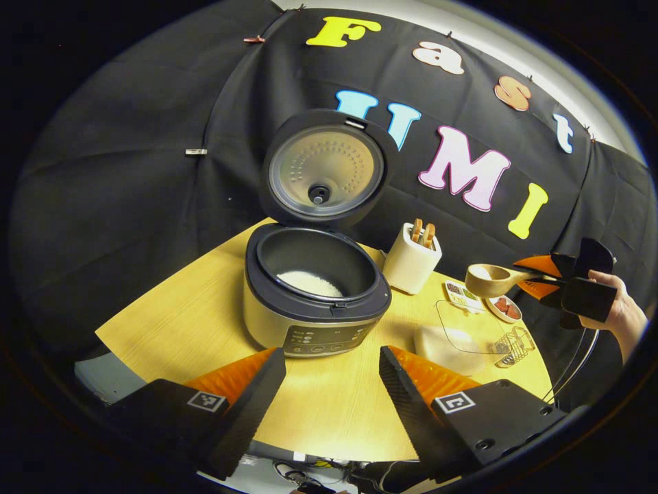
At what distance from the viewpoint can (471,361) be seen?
341 millimetres

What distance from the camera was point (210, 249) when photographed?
36.81 inches

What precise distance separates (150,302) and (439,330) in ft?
2.05

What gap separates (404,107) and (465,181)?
1.300 feet

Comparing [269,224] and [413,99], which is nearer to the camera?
[269,224]

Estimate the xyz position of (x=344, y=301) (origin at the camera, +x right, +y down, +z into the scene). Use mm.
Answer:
(20, 81, 280)

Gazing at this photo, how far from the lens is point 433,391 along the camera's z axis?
2.98 inches

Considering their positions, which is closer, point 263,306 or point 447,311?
point 263,306

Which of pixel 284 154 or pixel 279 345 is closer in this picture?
pixel 279 345

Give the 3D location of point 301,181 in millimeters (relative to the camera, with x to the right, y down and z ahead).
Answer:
(-49, -135, 380)

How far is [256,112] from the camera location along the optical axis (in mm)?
688

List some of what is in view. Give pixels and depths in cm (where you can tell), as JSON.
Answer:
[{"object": "clear rice box", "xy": [462, 335]}, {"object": "rice cooker", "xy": [316, 312], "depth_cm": 25.7}, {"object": "wooden spoon", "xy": [494, 280]}, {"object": "white holder", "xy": [412, 264], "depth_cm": 56.1}]

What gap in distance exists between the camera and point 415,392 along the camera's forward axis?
7.8cm

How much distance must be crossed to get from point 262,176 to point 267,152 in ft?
0.16

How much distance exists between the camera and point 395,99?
61.2 cm

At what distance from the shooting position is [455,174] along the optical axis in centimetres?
69.4

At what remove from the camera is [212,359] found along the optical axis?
268mm

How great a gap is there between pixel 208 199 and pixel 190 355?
78.1 centimetres
